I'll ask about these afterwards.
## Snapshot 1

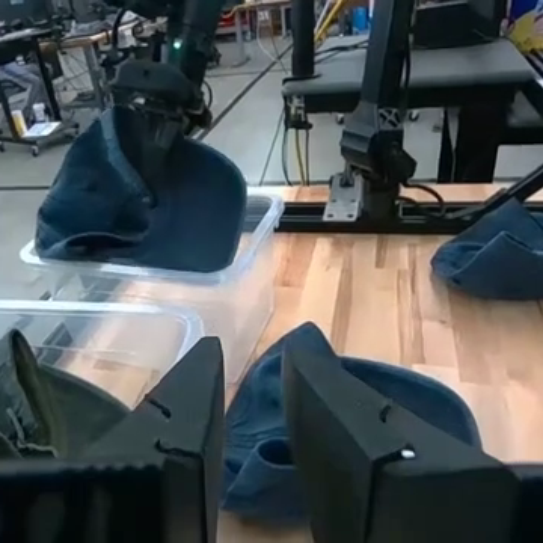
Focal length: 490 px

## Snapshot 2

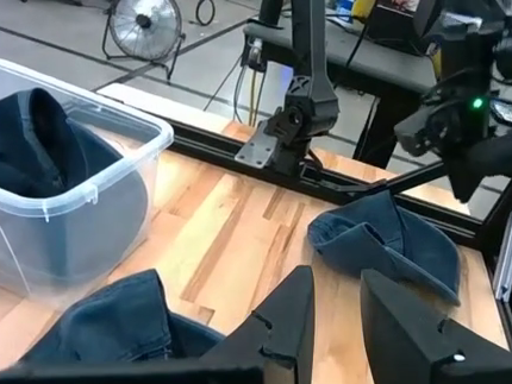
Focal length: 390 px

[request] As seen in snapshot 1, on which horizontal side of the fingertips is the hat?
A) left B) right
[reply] A
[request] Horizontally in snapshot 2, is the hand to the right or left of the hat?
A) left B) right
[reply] A
